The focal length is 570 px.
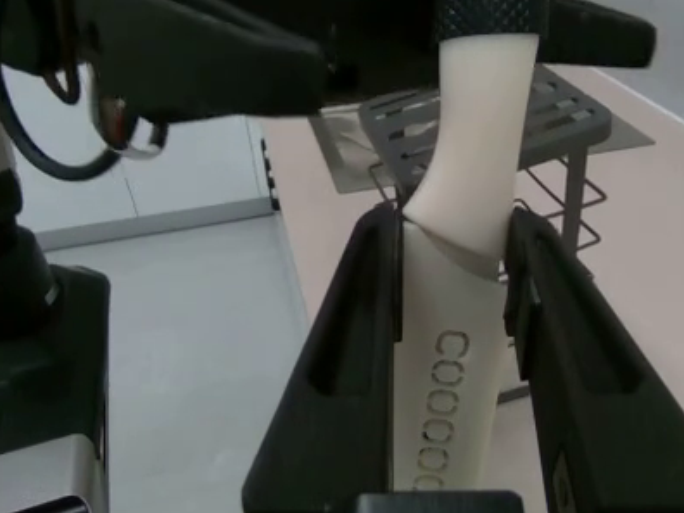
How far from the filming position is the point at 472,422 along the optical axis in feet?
0.419

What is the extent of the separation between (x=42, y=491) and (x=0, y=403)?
8.8 centimetres

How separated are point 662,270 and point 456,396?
36.8 cm

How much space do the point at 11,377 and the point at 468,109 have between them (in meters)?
0.441

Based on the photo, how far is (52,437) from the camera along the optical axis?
1.319ft

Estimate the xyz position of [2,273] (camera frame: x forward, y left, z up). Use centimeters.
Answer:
(45.2, 24.9, -1.2)

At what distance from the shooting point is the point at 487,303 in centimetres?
11.7

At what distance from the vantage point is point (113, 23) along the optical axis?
0.398 ft

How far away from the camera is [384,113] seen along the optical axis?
1.099 feet

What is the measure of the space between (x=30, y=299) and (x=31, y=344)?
0.114 feet

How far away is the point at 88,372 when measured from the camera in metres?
0.450

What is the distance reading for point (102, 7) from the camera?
4.77 inches

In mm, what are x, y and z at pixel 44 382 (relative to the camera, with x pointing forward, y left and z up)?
(440, 213, -91)

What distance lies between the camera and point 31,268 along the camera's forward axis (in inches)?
18.52

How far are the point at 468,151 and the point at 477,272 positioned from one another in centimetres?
2.5

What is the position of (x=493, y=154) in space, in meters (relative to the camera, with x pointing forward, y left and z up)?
(0.106, -0.029, 0.020)

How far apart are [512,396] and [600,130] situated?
184 millimetres

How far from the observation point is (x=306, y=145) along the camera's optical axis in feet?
2.055
